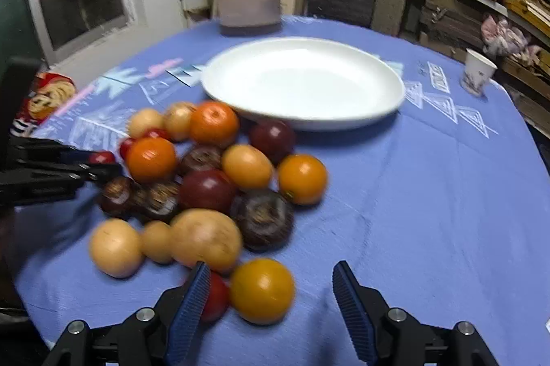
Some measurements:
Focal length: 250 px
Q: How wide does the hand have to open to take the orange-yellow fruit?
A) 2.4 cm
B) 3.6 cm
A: B)
